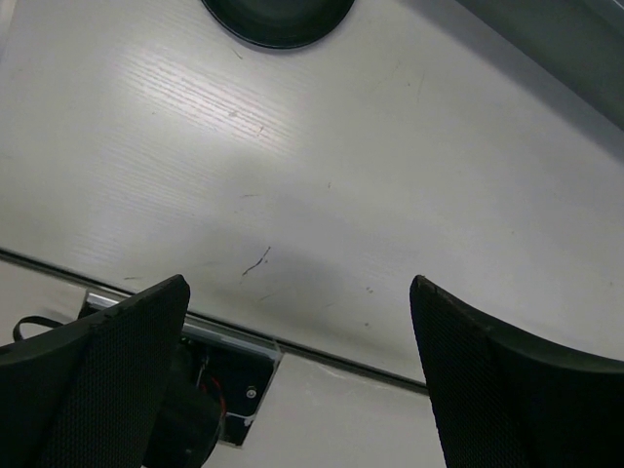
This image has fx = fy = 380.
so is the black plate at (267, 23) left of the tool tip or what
Yep.

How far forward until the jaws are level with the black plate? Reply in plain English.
Still 27.4 cm.

